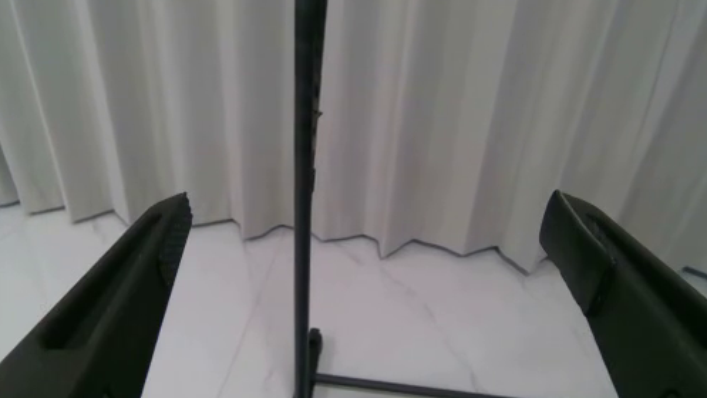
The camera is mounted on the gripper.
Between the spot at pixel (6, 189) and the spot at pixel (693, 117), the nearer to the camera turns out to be the spot at pixel (693, 117).
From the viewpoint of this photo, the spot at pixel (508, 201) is one hundred thirty-three centimetres away.
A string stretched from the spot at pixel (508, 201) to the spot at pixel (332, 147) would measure fifty-three centimetres.
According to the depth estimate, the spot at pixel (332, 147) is one hundred twenty-seven centimetres from the camera.
